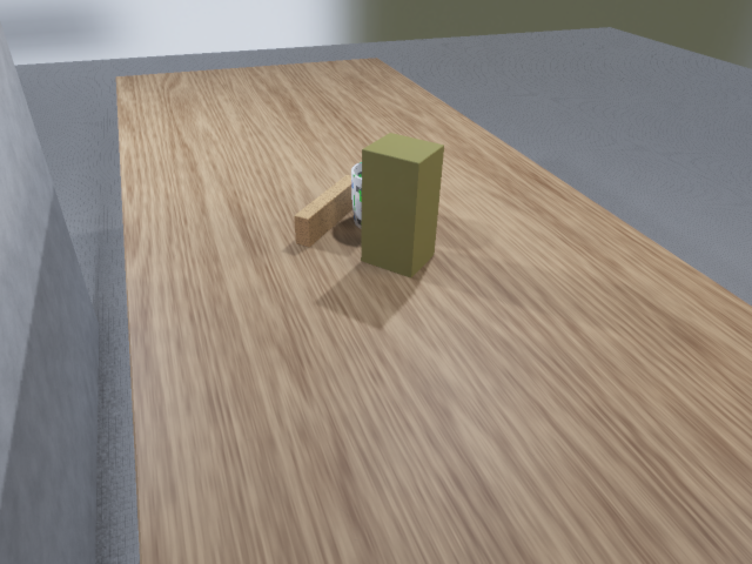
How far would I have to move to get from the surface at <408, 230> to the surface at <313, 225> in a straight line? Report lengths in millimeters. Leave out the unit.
153

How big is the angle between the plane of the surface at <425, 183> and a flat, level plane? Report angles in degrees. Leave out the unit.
90

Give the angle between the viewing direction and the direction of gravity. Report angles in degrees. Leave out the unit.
55

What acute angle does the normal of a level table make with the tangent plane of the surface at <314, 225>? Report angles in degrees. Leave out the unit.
0

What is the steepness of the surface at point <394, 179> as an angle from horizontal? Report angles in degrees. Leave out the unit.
90

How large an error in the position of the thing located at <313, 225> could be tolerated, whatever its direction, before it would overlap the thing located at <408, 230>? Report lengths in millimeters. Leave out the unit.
79

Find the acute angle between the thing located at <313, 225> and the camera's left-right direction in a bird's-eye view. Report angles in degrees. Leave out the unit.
64

